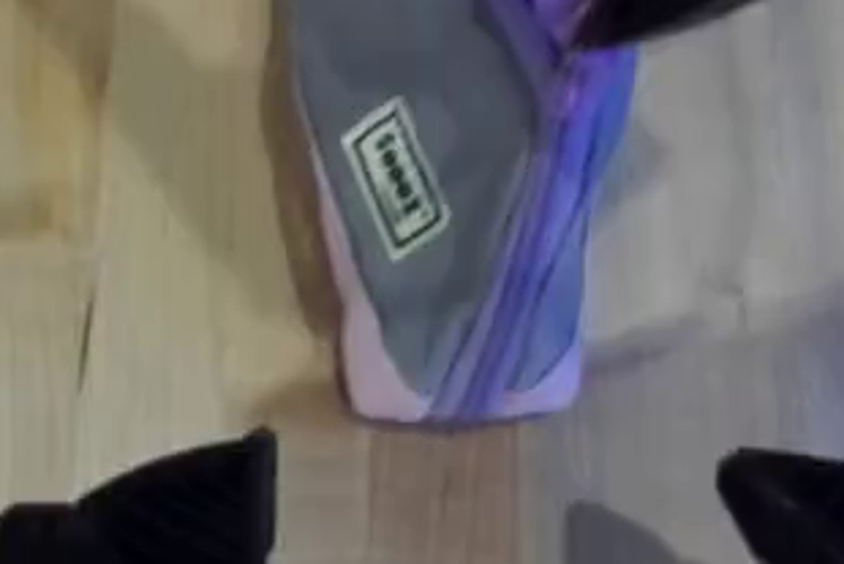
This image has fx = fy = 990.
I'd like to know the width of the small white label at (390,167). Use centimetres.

Approximately 1.9 centimetres.

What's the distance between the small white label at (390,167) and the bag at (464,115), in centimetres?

Roughly 2.7 centimetres.

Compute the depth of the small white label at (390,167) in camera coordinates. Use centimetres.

26.8 centimetres, roughly.

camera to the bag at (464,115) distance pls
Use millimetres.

It's roughly 247 millimetres from the lens.

